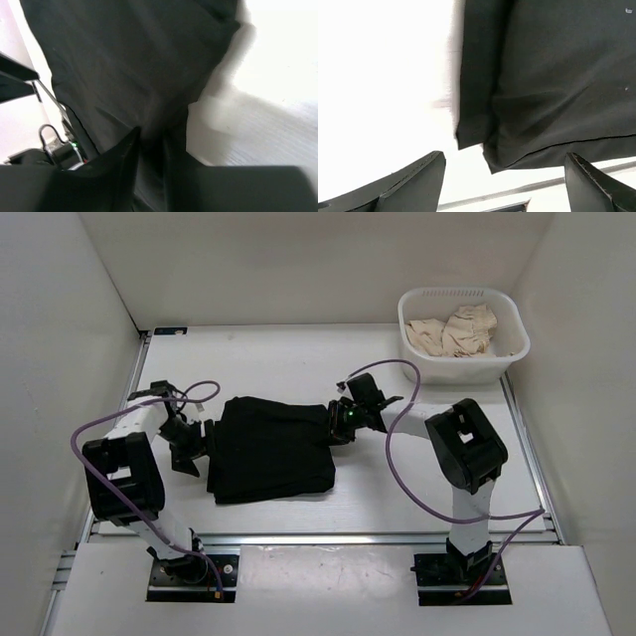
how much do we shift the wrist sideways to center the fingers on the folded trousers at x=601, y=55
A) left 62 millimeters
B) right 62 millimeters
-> B
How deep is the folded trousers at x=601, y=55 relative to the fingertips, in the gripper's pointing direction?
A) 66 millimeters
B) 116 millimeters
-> A
